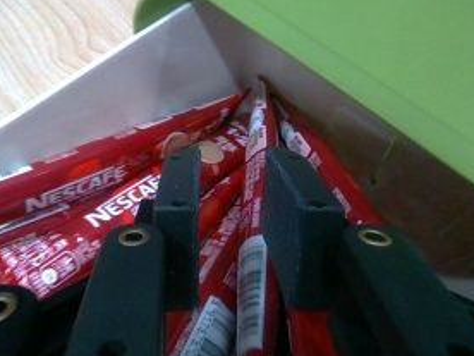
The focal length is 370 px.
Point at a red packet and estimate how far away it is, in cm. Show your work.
Pixel: (67, 176)
Endpoints: (58, 155), (75, 201)
Apparent span = √((75 - 58)² + (201 - 155)²) = 49 px
True span ≈ 1.8 cm
Distance from the camera = focal length × true span / apparent span = 370 × 1.8 / 49 = 13.6 cm
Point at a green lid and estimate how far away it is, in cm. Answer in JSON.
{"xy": [426, 33], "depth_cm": 11.2}
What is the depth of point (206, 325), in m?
0.09
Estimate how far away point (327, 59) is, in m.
0.10
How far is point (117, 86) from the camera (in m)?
0.13
